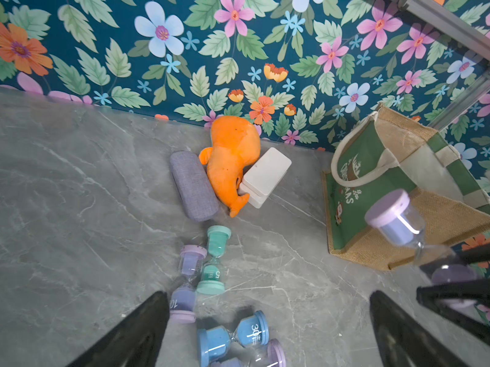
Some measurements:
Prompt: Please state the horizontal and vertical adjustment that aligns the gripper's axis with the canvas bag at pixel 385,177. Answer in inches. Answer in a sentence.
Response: To center the canvas bag at pixel 385,177 on the tool axis, the gripper moves 7.9 inches to the right and 2.6 inches down.

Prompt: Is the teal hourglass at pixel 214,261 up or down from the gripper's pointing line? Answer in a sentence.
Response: To aim directly at the teal hourglass at pixel 214,261, the end effector must shift, in its own frame, down.

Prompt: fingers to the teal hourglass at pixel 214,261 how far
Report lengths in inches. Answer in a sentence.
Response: The straight-line distance between the gripper tips and the teal hourglass at pixel 214,261 is 11.2 inches.

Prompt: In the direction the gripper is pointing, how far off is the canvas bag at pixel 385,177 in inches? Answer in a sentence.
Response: The remaining forward travel before the fingers are even with the canvas bag at pixel 385,177 is 10.5 inches.

